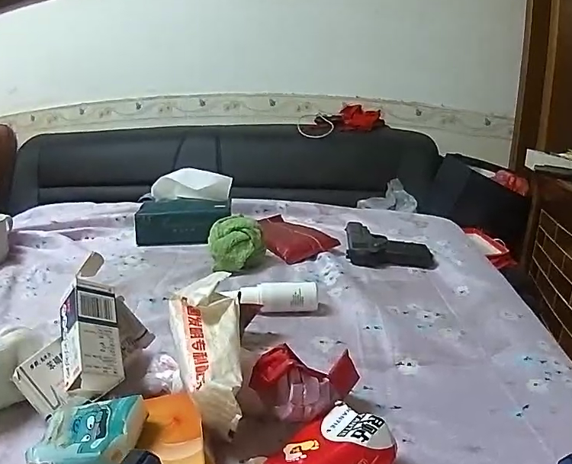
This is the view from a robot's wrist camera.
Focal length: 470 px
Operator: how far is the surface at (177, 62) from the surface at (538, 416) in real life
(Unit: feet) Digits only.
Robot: 6.5
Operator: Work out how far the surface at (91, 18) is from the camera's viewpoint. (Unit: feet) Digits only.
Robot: 6.3
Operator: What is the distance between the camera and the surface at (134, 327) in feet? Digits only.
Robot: 1.2
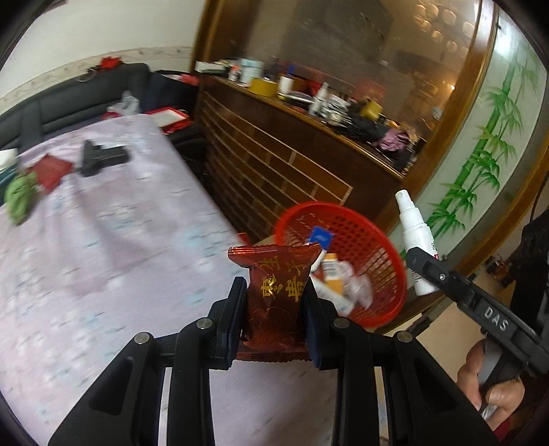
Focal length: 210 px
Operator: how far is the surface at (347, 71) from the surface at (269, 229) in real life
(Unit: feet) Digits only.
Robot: 2.2
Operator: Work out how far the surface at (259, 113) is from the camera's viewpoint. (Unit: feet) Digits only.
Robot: 2.1
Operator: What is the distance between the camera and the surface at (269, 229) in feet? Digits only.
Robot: 2.8
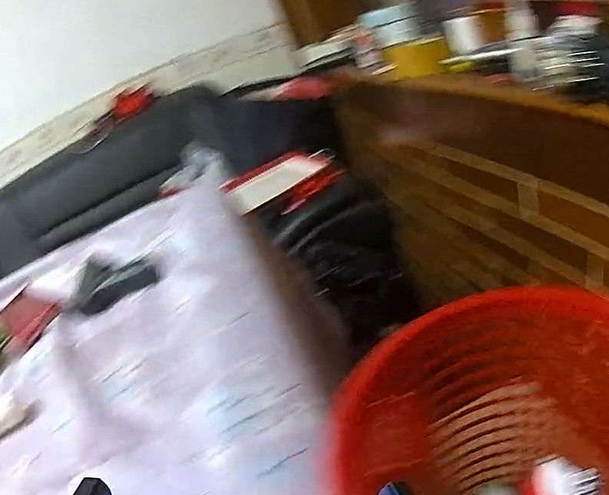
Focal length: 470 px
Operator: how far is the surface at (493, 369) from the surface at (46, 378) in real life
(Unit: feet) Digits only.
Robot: 1.3
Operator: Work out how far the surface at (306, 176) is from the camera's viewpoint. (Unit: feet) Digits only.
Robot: 4.0
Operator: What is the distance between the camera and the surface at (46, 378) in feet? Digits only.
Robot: 1.4
